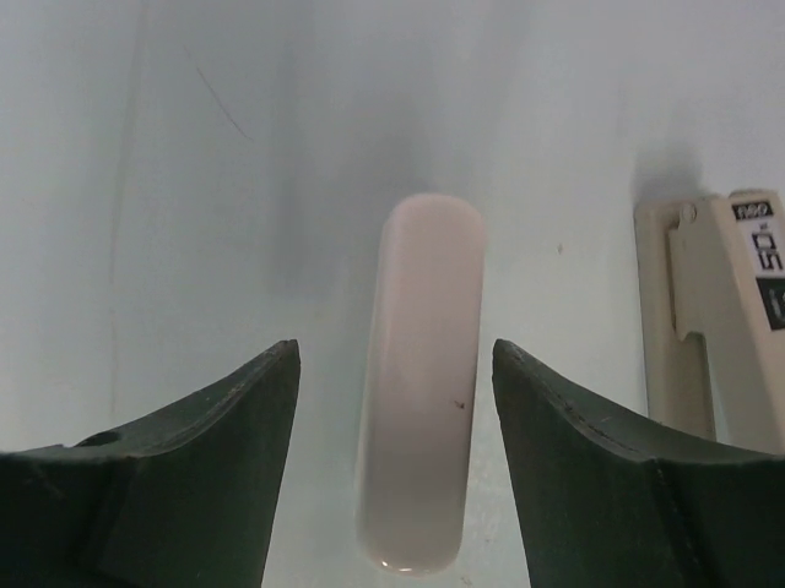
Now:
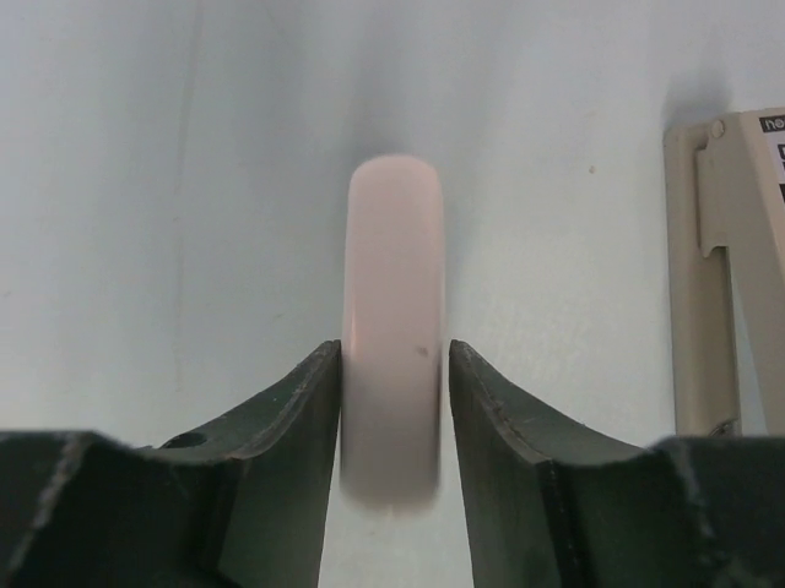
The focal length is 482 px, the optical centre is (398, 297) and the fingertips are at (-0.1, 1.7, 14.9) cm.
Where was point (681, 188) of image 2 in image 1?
[654, 267]
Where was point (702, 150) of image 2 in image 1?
[673, 229]
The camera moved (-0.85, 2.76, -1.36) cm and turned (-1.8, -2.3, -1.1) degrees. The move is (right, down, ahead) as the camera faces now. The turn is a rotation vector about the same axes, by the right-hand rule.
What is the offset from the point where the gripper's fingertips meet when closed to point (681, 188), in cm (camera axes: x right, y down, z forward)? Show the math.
In image 1: (654, 267)
Lens distortion: small
Without the rotation = (654, 267) rotated by (1.8, 2.3, 1.1) degrees = (681, 256)
Disparity in y = 256 - 188 = 68 px
Pixels from centre = 256 - 297 = -41 px
Depth = (focal length × move down - pixels from centre × move ahead) / disparity = (482 × 2.76 - (-41) × (-1.36)) / 68 = (1330.32 - 55.76) / 68 = 1274.56 / 68 = 18.7 cm
Right of the camera = (x - centre x) × depth / focal length = (681 - 398) × 18.7 / 482 = 11.0 cm
Down from the camera = (y - centre y) × depth / focal length = (188 - 297) × 18.7 / 482 = -4.2 cm
Offset = (right, down, depth) - fingertips = (11.0, -4.2, 18.7) - (-0.1, 1.7, 14.9) = (11.1, -5.9, 3.8) cm
Would the fingertips close on that exact spot? no
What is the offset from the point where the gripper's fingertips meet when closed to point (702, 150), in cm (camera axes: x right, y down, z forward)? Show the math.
In image 1: (673, 229)
Lens distortion: small
Without the rotation = (673, 229) rotated by (1.8, 2.3, 1.1) degrees = (702, 217)
Disparity in y = 217 - 150 = 67 px
Pixels from centre = 217 - 297 = -80 px
Depth = (focal length × move down - pixels from centre × move ahead) / disparity = (482 × 2.76 - (-80) × (-1.36)) / 67 = (1330.32 - 108.8) / 67 = 1221.52 / 67 = 18.2 cm
Right of the camera ≈ 11.7 cm
Down from the camera ≈ -5.7 cm
Offset = (right, down, depth) - fingertips = (11.7, -5.7, 18.2) - (-0.1, 1.7, 14.9) = (11.8, -7.4, 3.3) cm
Would the fingertips close on that exact spot? no
